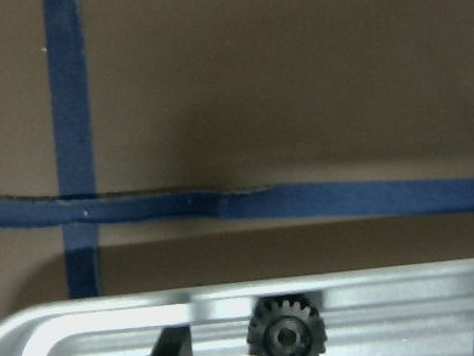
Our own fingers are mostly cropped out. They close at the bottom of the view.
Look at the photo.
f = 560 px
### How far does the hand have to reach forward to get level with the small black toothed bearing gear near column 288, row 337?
around 0.7 centimetres

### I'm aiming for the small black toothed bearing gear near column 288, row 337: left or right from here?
left

